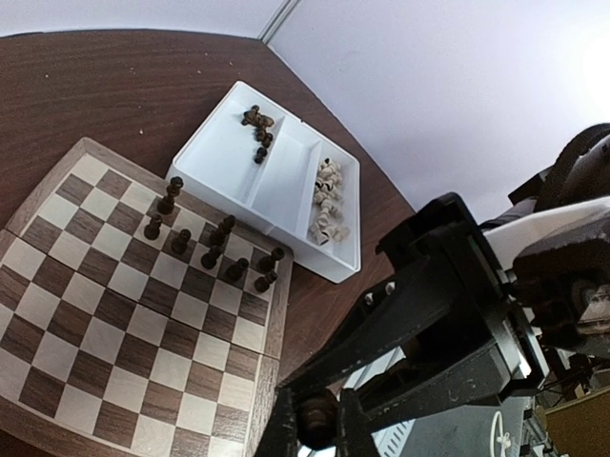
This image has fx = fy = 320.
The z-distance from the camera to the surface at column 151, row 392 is 21.0 cm.
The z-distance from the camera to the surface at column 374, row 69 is 72.8 cm.
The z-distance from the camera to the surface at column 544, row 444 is 57.2 cm.
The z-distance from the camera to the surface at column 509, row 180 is 65.9 cm.
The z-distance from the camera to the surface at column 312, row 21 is 75.0 cm.
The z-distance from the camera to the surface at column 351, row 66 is 75.3 cm.
